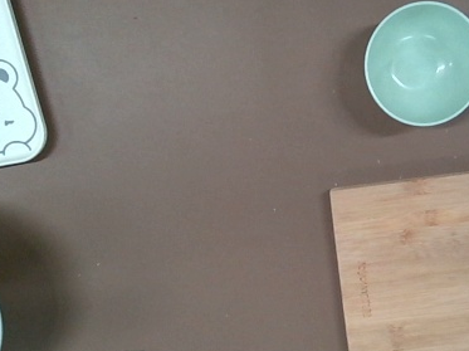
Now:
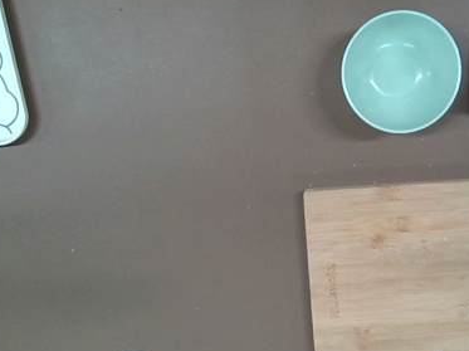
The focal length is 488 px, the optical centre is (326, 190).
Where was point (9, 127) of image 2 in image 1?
[28, 144]
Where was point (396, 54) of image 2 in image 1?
[417, 47]
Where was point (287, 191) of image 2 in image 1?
[312, 192]
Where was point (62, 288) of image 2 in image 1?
[89, 303]
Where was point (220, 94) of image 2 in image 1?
[240, 98]
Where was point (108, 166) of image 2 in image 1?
[130, 177]
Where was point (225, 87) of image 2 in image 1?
[245, 90]
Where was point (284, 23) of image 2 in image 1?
[301, 21]
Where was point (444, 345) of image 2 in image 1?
out of view
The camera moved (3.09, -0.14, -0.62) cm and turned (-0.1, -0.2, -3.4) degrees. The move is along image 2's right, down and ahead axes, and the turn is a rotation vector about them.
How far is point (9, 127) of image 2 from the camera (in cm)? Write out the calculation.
In image 1: (28, 144)
Lens distortion: small
Without the rotation = (28, 144) rotated by (0.1, 0.2, 3.4) degrees = (34, 126)
Parallax in x = 34 − 9 = 25 px
Pixels from centre = 34 − 326 = -292 px
Depth = (focal length × move right − pixels from centre × move ahead) / parallax = (488 × 3.09 − (-292) × (-0.62)) / 25 = (1507.92 − 181.04) / 25 = 1326.88 / 25 = 53.1 cm
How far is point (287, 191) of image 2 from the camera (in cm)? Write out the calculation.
In image 1: (312, 192)
Lens distortion: small
Without the rotation = (312, 192) rotated by (0.1, 0.2, 3.4) degrees = (314, 190)
Parallax in x = 314 − 287 = 27 px
Pixels from centre = 314 − 326 = -12 px
Depth = (focal length × move right − pixels from centre × move ahead) / parallax = (488 × 3.09 − (-12) × (-0.62)) / 27 = (1507.92 − 7.44) / 27 = 1500.48 / 27 = 55.6 cm
